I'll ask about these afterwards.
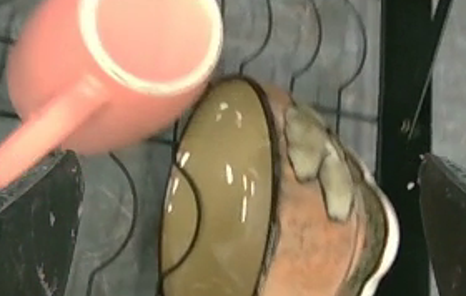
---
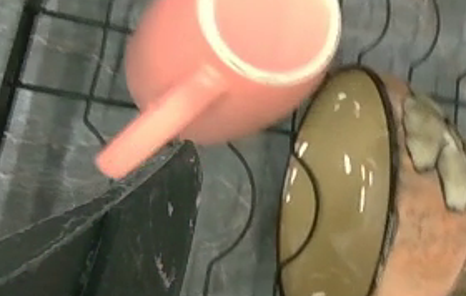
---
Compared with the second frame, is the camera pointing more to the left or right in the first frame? right
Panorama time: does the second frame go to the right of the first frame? no
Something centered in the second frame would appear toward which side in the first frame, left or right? left
